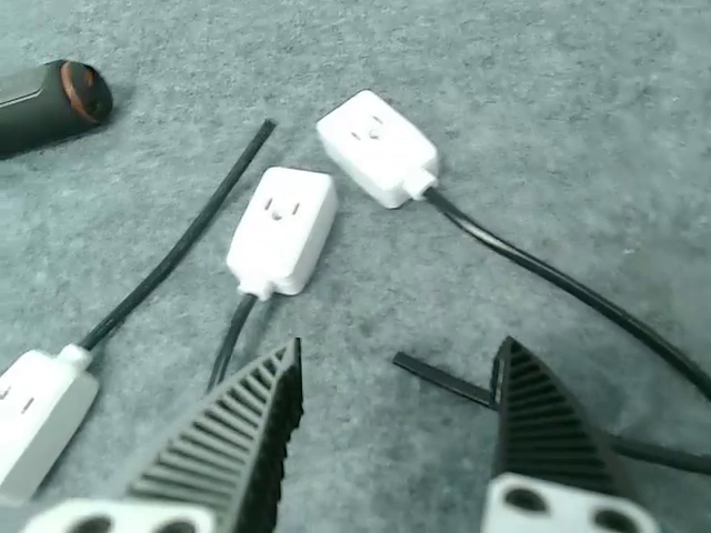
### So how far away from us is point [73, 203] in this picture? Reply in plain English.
As far as I can tell, point [73, 203] is 247 millimeters from the camera.

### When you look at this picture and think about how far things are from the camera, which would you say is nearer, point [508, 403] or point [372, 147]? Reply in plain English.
Between point [508, 403] and point [372, 147], the one that comes first in depth is point [508, 403].

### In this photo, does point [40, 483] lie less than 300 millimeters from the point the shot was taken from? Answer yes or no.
Yes

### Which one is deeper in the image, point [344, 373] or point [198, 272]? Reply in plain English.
As for point [198, 272] and point [344, 373], the farther away is point [198, 272].

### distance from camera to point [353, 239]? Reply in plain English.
In camera coordinates, point [353, 239] has a depth of 206 millimeters.

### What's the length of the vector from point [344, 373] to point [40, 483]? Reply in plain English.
distance from point [344, 373] to point [40, 483] is roughly 118 millimeters

